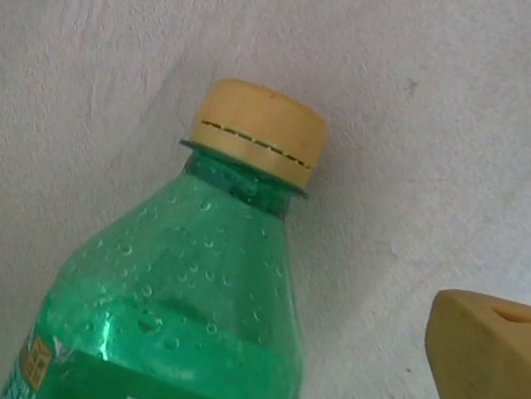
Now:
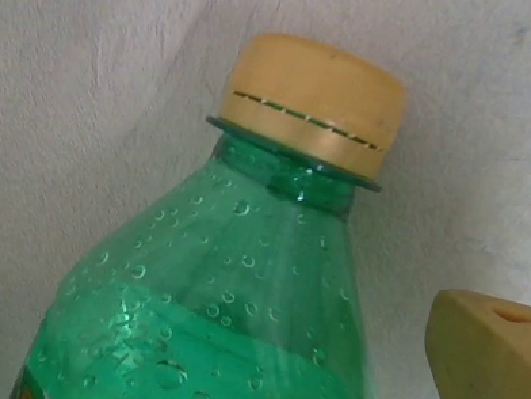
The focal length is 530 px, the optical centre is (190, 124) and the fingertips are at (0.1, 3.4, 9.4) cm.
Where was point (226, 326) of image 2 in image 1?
[191, 288]
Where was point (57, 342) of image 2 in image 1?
[63, 302]
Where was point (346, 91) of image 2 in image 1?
[281, 121]
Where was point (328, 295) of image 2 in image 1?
[267, 270]
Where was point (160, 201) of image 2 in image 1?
[142, 202]
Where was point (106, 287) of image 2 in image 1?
[101, 262]
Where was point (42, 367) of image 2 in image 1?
[51, 320]
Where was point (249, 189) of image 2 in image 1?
[211, 192]
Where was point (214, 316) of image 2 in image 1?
[183, 280]
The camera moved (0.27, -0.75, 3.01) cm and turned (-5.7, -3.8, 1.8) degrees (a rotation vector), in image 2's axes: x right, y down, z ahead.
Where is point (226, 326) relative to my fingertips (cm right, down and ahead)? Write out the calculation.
Same point in image 1: (191, 288)
Lens distortion: small
Corrected for the turn = (191, 288) rotated by (5.7, 3.8, -1.8) degrees = (230, 231)
Shift in y = 231 - 326 = -95 px
Pixels from centre = 231 - 124 = 107 px
Depth = (focal length * move down - pixels from centre * move ahead) / shift = (530 * (-0.75) - 107 * 3.01) / (-95) = (-397.5 - 322.07) / (-95) = -719.57 / (-95) = 7.6 cm
Right of the camera = (x - centre x) * depth / focal length = (226 - 190) * 7.6 / 530 = 0.5 cm
Down from the camera = (y - centre y) * depth / focal length = (326 - 124) * 7.6 / 530 = 2.9 cm
Offset = (right, down, depth) - fingertips = (0.5, 2.9, 7.6) - (0.1, 3.4, 9.4) = (0.4, -0.5, -1.8) cm
Would the fingertips close on that exact spot? maybe
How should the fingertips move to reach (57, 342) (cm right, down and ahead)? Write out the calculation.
Same point in image 1: (63, 302)
Lens distortion: small
Corrected for the turn = (63, 302) rotated by (5.7, 3.8, -1.8) degrees = (107, 246)
Shift in y = 246 - 342 = -96 px
Pixels from centre = 246 - 124 = 122 px
Depth = (focal length * move down - pixels from centre * move ahead) / shift = (530 * (-0.75) - 122 * 3.01) / (-96) = (-397.5 - 367.22) / (-96) = -764.72 / (-96) = 8.0 cm
Right of the camera = (x - centre x) * depth / focal length = (57 - 190) * 8.0 / 530 = -2.0 cm
Down from the camera = (y - centre y) * depth / focal length = (342 - 124) * 8.0 / 530 = 3.3 cm
Offset = (right, down, depth) - fingertips = (-2.0, 3.3, 8.0) - (0.1, 3.4, 9.4) = (-2.1, -0.1, -1.4) cm
Would the fingertips close on that exact spot? maybe
